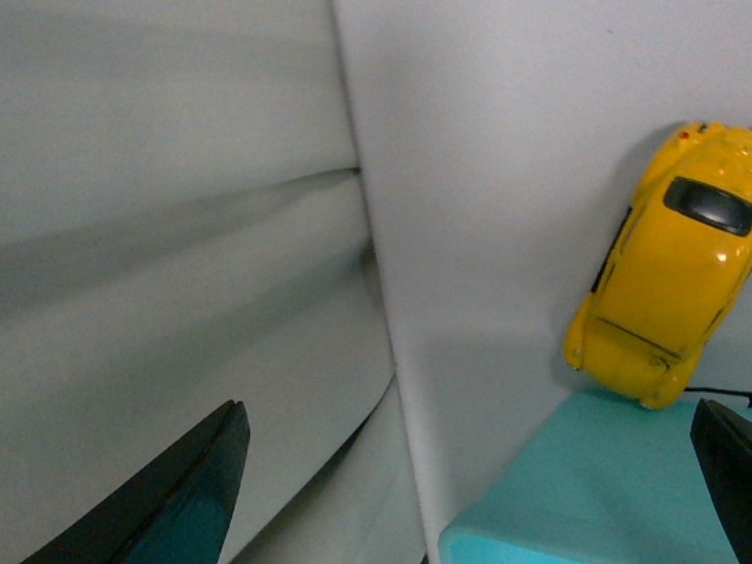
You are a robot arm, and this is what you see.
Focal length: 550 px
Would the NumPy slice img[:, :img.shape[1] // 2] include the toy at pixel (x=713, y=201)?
no
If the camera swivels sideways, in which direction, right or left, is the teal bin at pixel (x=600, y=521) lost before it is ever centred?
left
